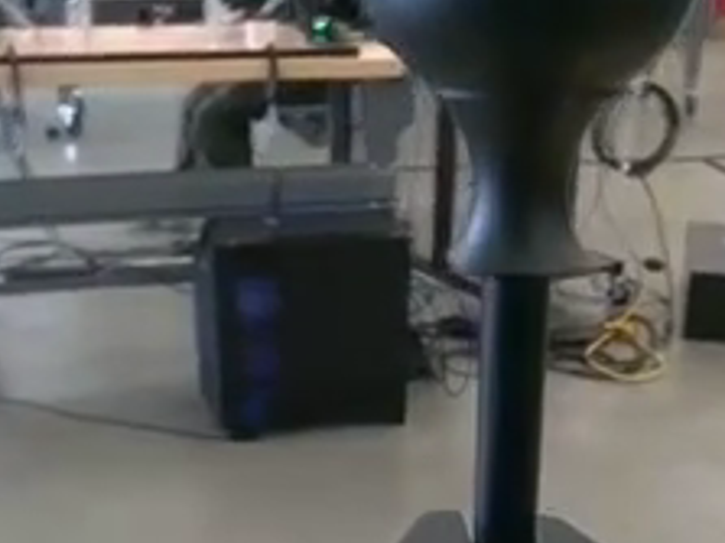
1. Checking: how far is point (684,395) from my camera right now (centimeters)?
~271.7cm.
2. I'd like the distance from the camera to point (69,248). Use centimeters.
~291.0cm.
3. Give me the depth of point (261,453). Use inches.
~95.0in.
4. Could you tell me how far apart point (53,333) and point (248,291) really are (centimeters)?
~95.2cm.
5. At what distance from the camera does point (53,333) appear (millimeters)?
~3073mm.
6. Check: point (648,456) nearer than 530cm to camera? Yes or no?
Yes.
